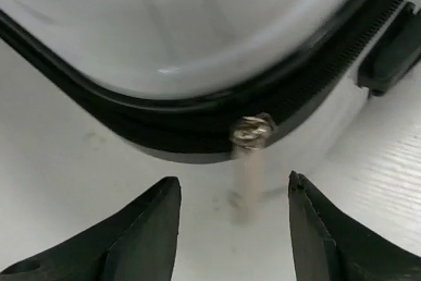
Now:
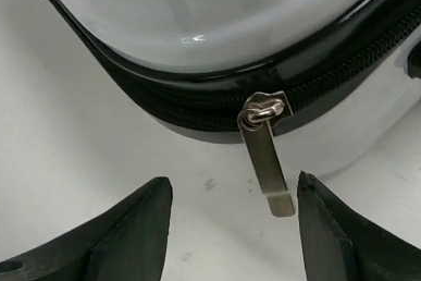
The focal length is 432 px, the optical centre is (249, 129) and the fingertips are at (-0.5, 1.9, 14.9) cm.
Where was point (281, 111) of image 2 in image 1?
[267, 125]
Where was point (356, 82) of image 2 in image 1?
[326, 94]
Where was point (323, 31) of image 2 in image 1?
[299, 51]
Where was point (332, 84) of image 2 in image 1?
[308, 97]
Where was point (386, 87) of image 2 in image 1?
[340, 98]
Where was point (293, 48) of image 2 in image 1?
[271, 70]
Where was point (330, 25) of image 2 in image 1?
[301, 48]
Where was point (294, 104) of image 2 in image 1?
[276, 120]
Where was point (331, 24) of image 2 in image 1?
[301, 47]
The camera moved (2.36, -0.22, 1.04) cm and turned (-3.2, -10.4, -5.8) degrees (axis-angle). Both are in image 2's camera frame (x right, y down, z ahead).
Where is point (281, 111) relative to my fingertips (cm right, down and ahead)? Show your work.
Match in image 1: (267, 125)
Lens distortion: small
Corrected for the turn = (267, 125) rotated by (3.2, 10.4, 5.8) degrees = (349, 106)
Disparity in x = 349 - 281 = 68 px
Pixels from centre = 349 - 249 = 100 px
Depth = (focal length * move right - pixels from centre * move ahead) / disparity = (432 * 2.36 - 100 * 1.04) / 68 = (1019.52 - 104) / 68 = 915.52 / 68 = 13.5 cm
Right of the camera = (x - centre x) * depth / focal length = (281 - 249) * 13.5 / 432 = 1.0 cm
Down from the camera = (y - centre y) * depth / focal length = (111 - 129) * 13.5 / 432 = -0.6 cm
Offset = (right, down, depth) - fingertips = (1.0, -0.6, 13.5) - (-0.5, 1.9, 14.9) = (1.5, -2.5, -1.4) cm
Between the fingers? no
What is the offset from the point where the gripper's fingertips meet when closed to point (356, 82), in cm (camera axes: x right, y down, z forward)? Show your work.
Match in image 1: (326, 94)
Lens distortion: small
Corrected for the turn = (326, 94) rotated by (3.2, 10.4, 5.8) degrees = (416, 80)
Disparity in x = 416 - 356 = 60 px
Pixels from centre = 416 - 249 = 167 px
Depth = (focal length * move right - pixels from centre * move ahead) / disparity = (432 * 2.36 - 167 * 1.04) / 60 = (1019.52 - 173.68) / 60 = 845.84 / 60 = 14.1 cm
Right of the camera = (x - centre x) * depth / focal length = (356 - 249) * 14.1 / 432 = 3.5 cm
Down from the camera = (y - centre y) * depth / focal length = (82 - 129) * 14.1 / 432 = -1.5 cm
Offset = (right, down, depth) - fingertips = (3.5, -1.5, 14.1) - (-0.5, 1.9, 14.9) = (4.0, -3.4, -0.8) cm
Between the fingers? no
